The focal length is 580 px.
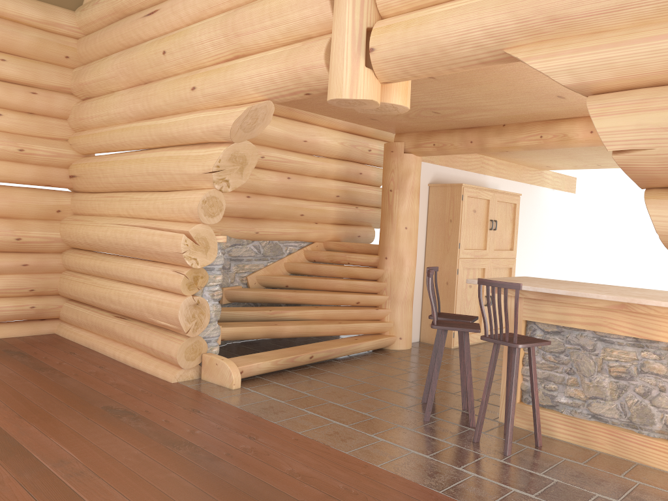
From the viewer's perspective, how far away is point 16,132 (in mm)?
7485

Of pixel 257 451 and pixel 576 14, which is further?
pixel 257 451

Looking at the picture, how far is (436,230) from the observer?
867 cm

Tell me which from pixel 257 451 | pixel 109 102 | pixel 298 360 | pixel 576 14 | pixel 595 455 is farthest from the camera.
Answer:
pixel 109 102

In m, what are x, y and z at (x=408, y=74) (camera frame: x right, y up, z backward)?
(0.52, 1.24, -4.06)

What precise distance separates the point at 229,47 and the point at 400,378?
394cm

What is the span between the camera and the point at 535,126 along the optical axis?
6.75 m

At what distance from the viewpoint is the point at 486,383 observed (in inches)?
182

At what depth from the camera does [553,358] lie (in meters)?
4.93

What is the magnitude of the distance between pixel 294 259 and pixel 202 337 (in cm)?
277

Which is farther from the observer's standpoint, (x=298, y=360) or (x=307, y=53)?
(x=298, y=360)

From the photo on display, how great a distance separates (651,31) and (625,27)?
17 centimetres

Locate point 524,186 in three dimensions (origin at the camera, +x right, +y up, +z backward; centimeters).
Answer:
(364, 121, -1102)

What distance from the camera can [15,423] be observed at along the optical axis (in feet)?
14.8

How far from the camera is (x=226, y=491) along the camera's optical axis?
3555 millimetres

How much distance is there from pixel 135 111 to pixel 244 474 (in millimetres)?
4450

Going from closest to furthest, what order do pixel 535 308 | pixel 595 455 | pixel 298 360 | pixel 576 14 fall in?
pixel 576 14 < pixel 595 455 < pixel 535 308 < pixel 298 360

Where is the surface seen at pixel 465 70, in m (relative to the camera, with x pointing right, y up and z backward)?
(0.88, 1.20, -3.86)

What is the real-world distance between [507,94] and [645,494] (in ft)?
11.8

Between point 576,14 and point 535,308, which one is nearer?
point 576,14

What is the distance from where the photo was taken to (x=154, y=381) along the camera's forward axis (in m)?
5.85

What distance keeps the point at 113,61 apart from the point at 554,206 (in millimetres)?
8970

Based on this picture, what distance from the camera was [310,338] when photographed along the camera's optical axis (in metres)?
8.58
